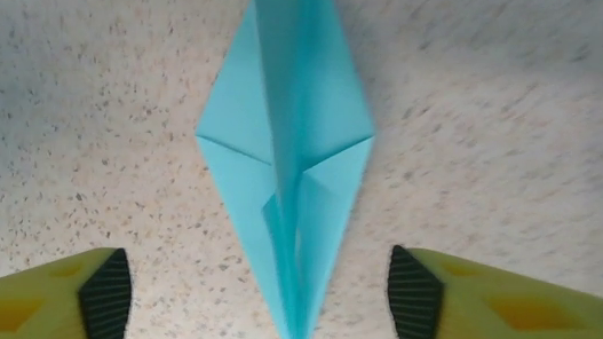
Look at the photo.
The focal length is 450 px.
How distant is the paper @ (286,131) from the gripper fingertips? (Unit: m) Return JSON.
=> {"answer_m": 0.140}
